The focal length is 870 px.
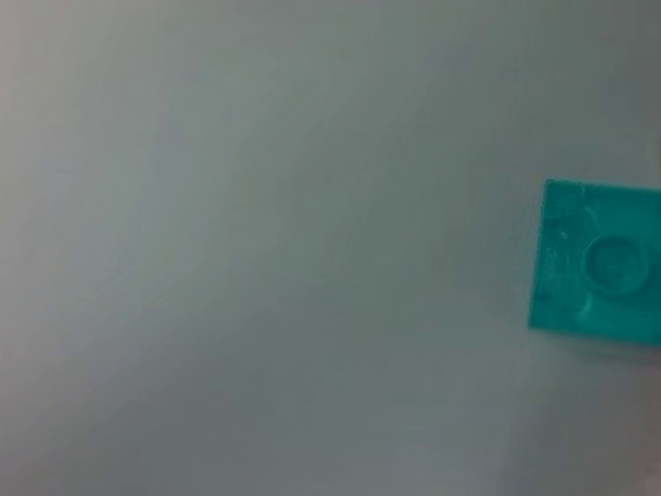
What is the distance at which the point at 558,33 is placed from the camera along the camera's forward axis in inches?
7.76

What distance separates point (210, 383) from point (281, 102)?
6.9 cm

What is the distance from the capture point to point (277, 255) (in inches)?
8.04

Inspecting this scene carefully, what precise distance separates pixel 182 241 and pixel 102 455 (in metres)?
0.054

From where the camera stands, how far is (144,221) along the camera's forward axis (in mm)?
212

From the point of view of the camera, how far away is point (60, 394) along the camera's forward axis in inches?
8.31

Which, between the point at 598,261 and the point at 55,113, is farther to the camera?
the point at 55,113

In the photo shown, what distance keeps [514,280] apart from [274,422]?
0.207 ft

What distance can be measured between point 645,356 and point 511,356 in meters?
0.028

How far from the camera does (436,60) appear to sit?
202mm

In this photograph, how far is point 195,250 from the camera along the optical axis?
0.208 m

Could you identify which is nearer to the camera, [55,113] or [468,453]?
[468,453]

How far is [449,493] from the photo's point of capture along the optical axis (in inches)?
7.45

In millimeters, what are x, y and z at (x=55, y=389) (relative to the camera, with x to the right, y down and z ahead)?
(-67, 34, 212)

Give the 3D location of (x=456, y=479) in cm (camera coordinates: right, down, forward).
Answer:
(2.7, 5.0, 18.9)

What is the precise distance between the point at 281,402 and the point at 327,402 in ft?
0.035

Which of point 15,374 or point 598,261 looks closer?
point 598,261

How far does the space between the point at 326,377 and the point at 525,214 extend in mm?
58

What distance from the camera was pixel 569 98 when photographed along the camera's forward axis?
0.195m

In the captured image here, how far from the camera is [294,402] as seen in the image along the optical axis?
199 mm

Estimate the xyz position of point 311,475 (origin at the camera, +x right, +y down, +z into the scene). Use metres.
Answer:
(-0.004, 0.051, 0.196)
